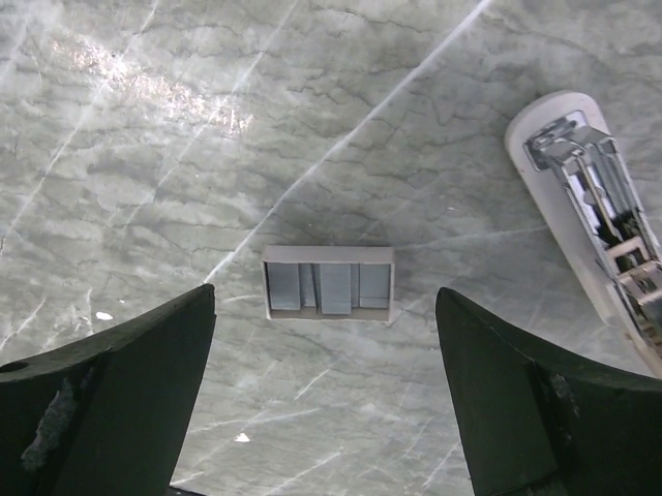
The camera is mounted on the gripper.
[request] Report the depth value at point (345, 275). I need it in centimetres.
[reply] Approximately 16.6 cm
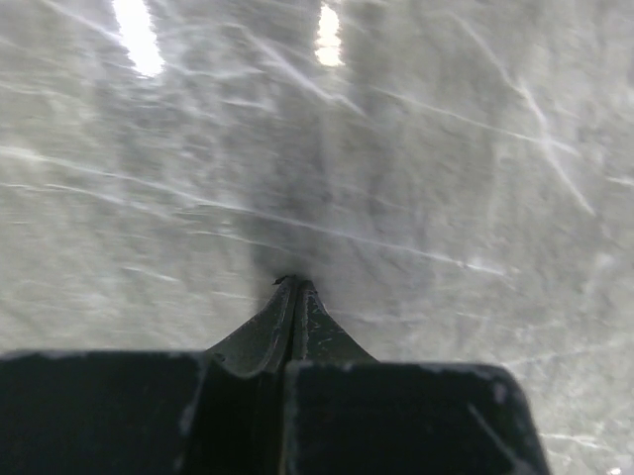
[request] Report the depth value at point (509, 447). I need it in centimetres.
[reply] Approximately 3.0 cm
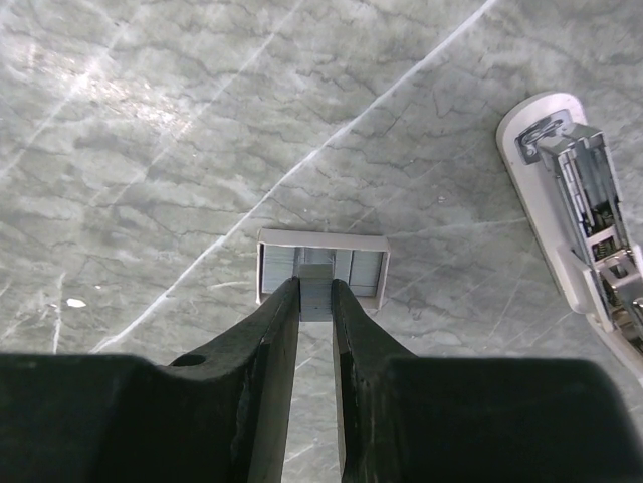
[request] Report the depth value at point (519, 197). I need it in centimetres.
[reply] Approximately 16.0 cm
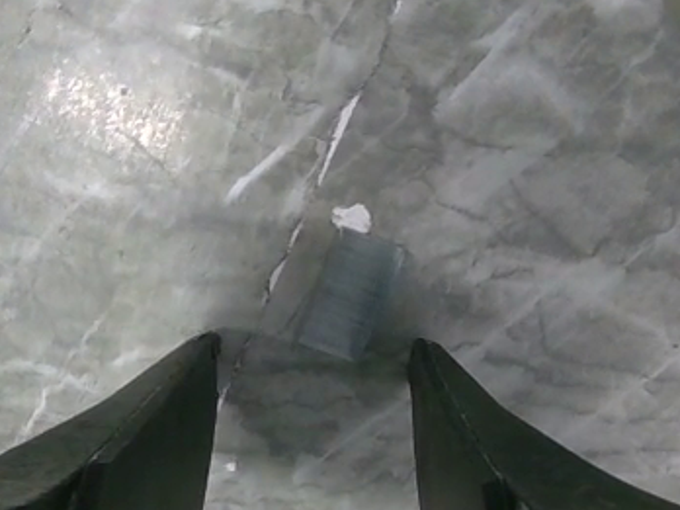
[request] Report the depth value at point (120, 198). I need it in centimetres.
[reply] Approximately 13.9 cm
